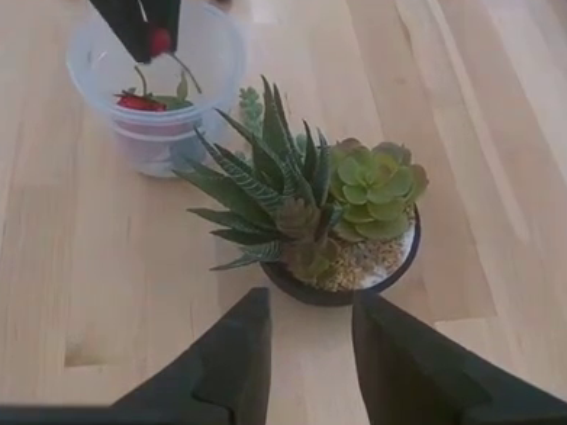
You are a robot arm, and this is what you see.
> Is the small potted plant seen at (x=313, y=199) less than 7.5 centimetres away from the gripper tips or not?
No
